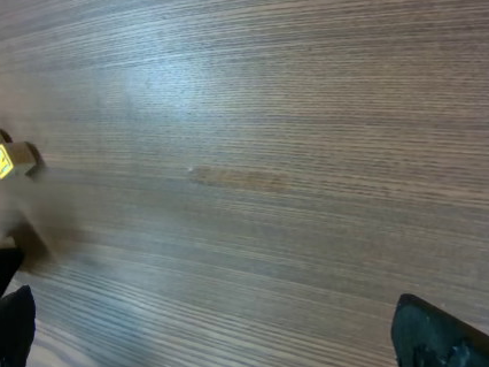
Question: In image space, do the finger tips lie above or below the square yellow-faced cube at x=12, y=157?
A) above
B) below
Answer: B

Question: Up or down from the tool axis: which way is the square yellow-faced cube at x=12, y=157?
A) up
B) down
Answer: B

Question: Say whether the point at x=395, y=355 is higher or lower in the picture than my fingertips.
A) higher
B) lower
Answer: B

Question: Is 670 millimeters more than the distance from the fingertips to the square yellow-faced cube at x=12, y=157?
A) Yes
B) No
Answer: A

